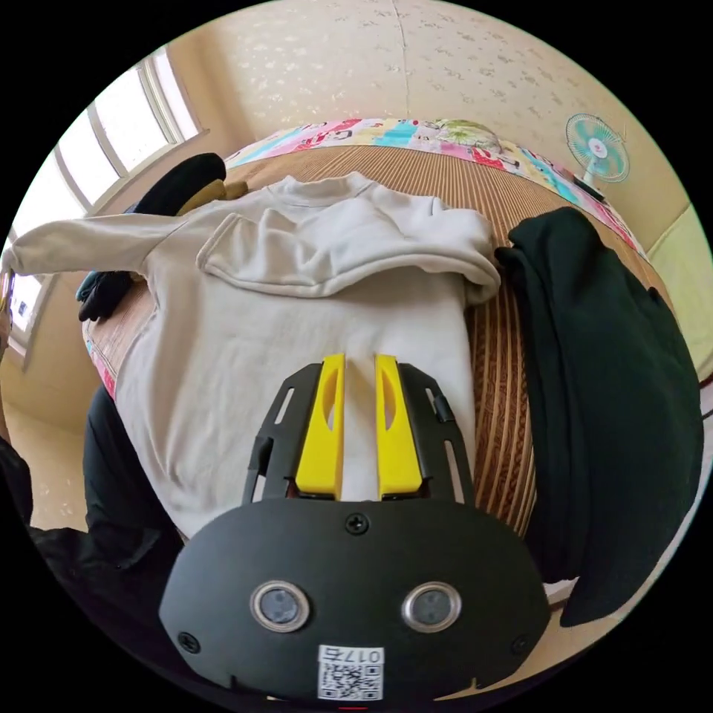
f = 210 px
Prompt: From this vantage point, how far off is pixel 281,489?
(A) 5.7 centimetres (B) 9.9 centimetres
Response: A

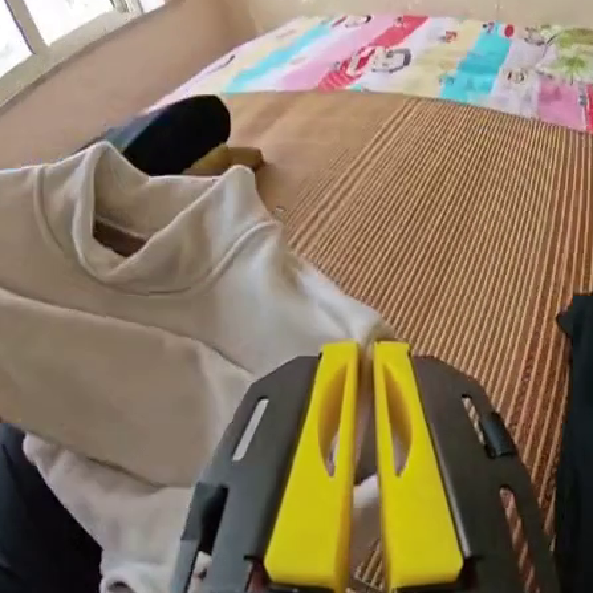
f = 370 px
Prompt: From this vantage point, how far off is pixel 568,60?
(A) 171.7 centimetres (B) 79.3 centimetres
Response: B

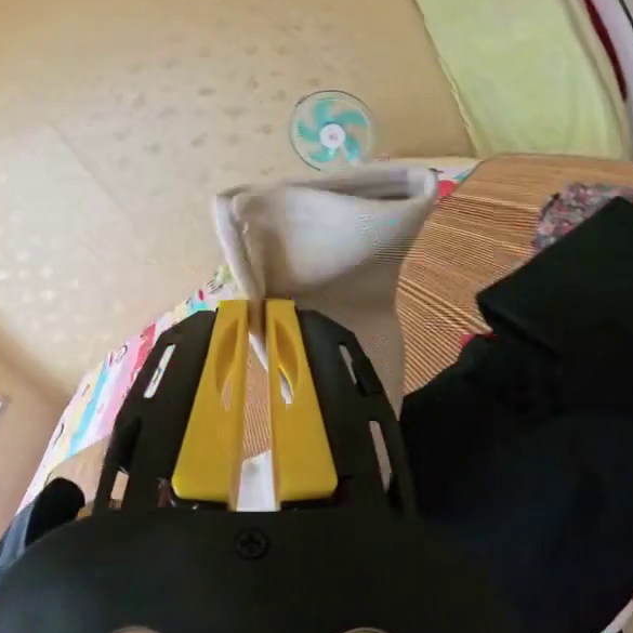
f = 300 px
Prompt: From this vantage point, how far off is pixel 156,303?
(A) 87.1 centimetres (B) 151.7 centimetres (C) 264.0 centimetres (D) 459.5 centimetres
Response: B

